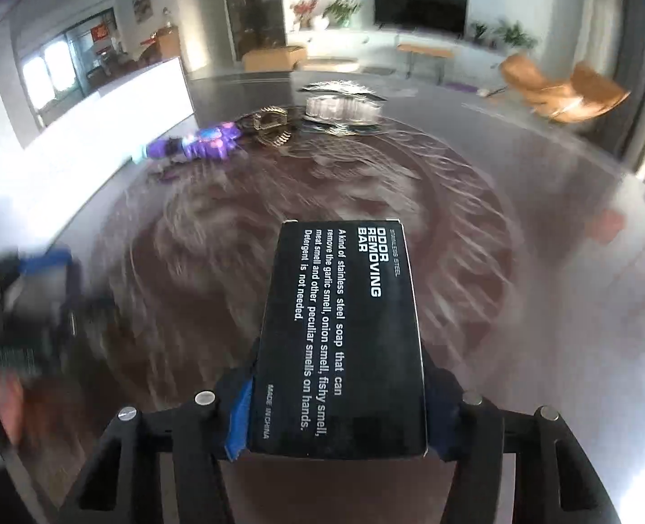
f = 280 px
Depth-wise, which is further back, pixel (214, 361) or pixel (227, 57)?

Pixel (227, 57)

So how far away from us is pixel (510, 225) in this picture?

16.7 centimeters

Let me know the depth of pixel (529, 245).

15.5 centimeters

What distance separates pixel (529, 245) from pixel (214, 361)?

20.7 centimeters

